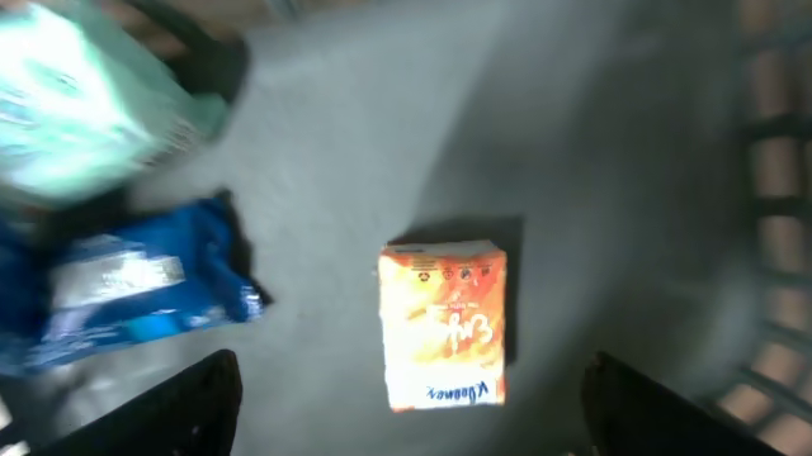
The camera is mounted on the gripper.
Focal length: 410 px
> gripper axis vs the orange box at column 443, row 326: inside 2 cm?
nope
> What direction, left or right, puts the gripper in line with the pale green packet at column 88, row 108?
Left, as far as I can tell.
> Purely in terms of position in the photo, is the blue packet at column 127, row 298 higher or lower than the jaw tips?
The blue packet at column 127, row 298 is higher in the photo.
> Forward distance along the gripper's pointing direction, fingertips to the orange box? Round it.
Roughly 7 cm ahead of the tips.
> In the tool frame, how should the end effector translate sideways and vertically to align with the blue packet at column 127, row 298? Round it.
The gripper should go 12 cm left and 3 cm down.
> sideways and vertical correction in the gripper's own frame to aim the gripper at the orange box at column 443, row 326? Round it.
The alignment correction needed for the orange box at column 443, row 326 in the gripper frame is 1 cm right and 4 cm down.
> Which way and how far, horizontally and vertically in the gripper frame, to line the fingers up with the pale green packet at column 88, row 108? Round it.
Move 10 cm left and 5 cm up.
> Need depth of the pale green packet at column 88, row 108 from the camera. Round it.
Approximately 13 cm.
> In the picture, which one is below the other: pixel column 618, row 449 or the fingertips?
In the picture, pixel column 618, row 449 is below the fingertips.
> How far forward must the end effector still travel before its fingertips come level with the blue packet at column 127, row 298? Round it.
That'd be 7 cm.
